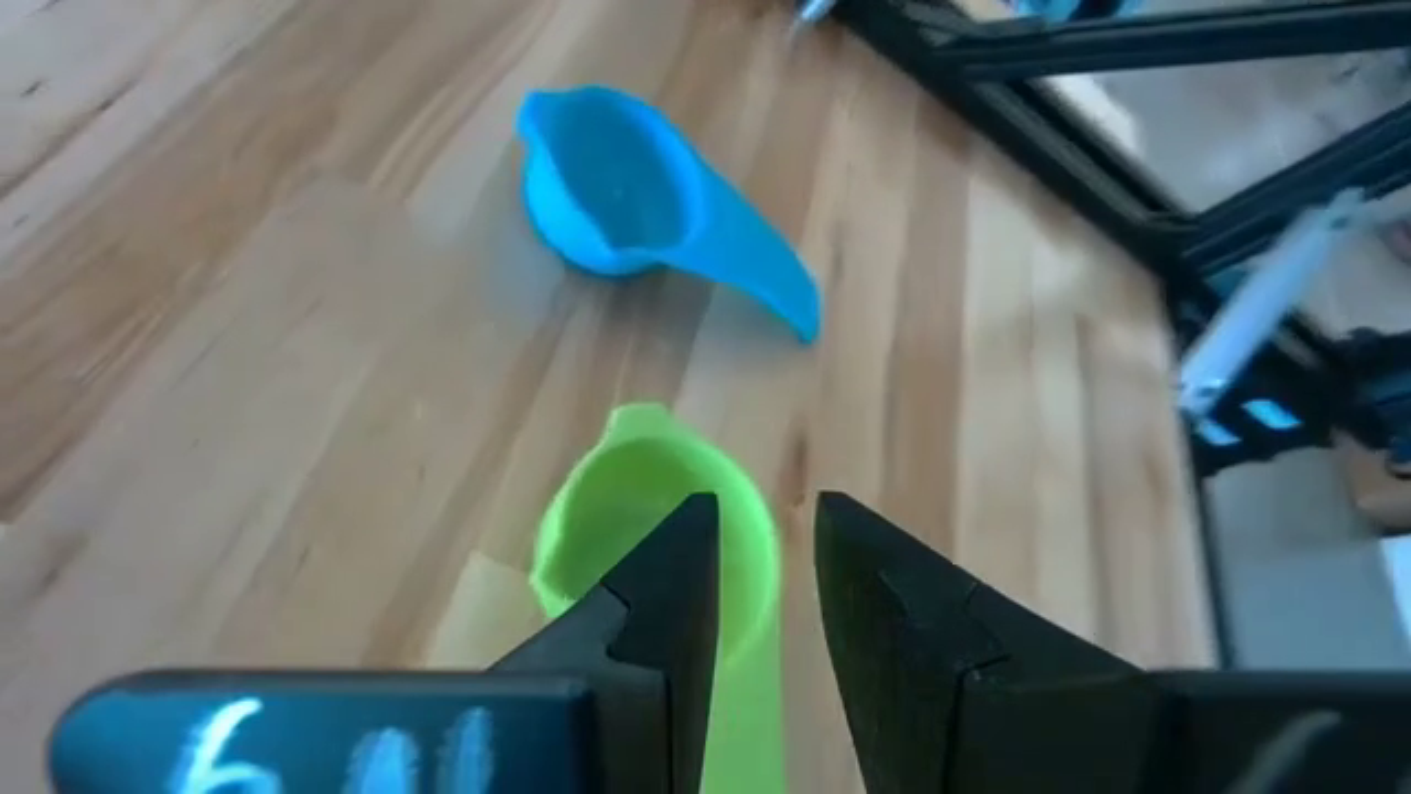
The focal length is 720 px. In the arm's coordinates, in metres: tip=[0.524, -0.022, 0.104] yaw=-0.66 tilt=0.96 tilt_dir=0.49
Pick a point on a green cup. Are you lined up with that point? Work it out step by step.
Green cup: pixel (636, 512)
Going straight down, the gripper lands at: (543, 641)
Gap right in the picture ≈ 0.019 m
Gap up in the picture ≈ 0.036 m
Picture right, in the arm's axes = (cos(yaw), sin(yaw)) = (cos(-0.66), sin(-0.66)) = (0.790, -0.613)
Picture up, in the arm's axes = (-sin(yaw), cos(yaw)) = (0.613, 0.790)
Move = gap right × picture right + gap up × picture up = 0.019 × (0.790, -0.613) + 0.036 × (0.613, 0.790) = (0.037, 0.017) m
Target = tip + move = (0.524, -0.022) + (0.037, 0.017) = (0.561, -0.005) m
Distance to move = √(0.037² + 0.017²) = 0.041 m
Lined up (within 0.02 m)? 0.041 ≥ 0.02, so no
